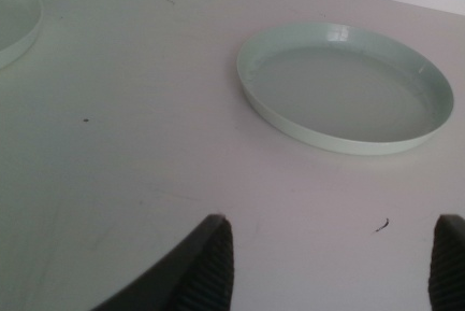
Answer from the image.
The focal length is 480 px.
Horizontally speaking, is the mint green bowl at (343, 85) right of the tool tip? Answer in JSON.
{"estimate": true}
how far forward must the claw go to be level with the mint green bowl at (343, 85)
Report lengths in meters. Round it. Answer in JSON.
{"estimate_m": 0.31}
